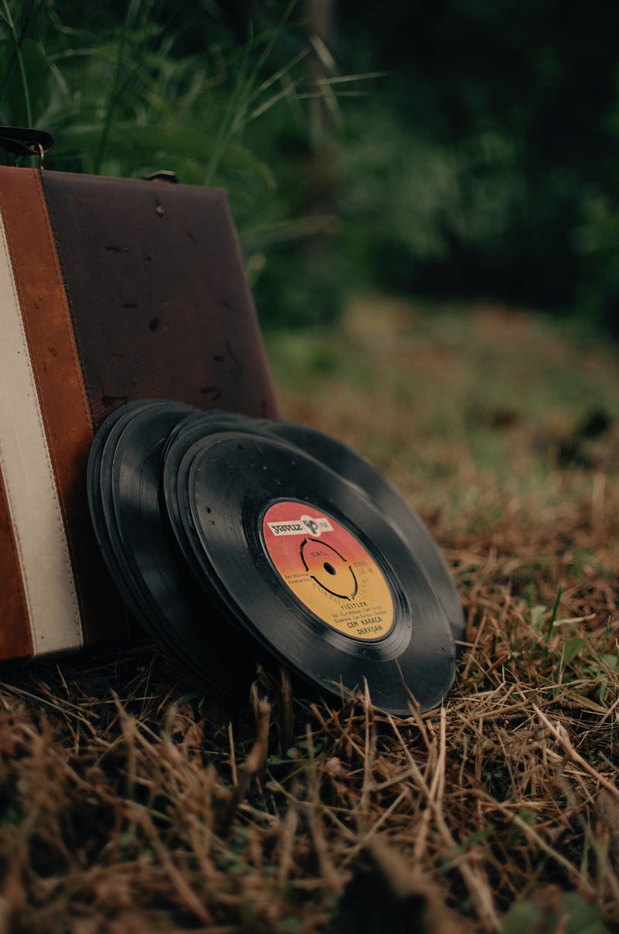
Question: Taking 1 m as the threshold, is the record label located at (328, 570) beyond it from the camera? (yes/no)
Answer: No.

Question: Need the closer of pixel (507, 671) and pixel (186, 543) to the camera.
Answer: Pixel (186, 543).

Question: What's the depth of pixel (541, 765) in this frame?
Answer: Around 0.370 m.

Question: How far does pixel (165, 468) lie from the point of view of this shot?
Answer: Around 0.388 m.

